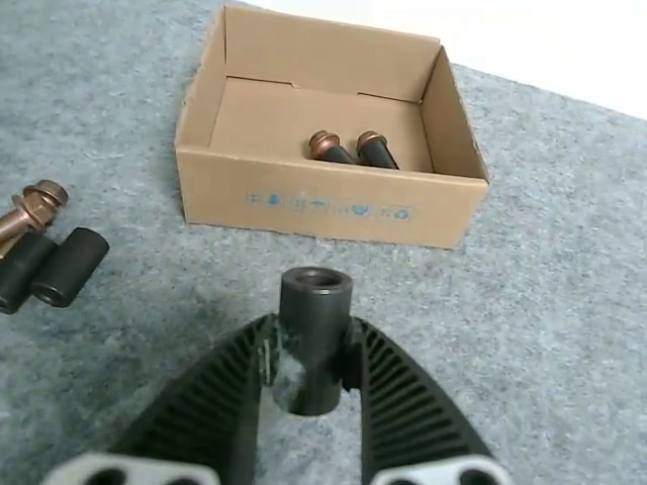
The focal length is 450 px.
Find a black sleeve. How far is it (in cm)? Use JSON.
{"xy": [315, 298], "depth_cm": 11.7}
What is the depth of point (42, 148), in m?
0.259
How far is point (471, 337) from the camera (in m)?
0.223
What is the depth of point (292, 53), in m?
0.318
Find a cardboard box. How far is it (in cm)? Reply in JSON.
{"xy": [325, 207], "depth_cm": 23.1}
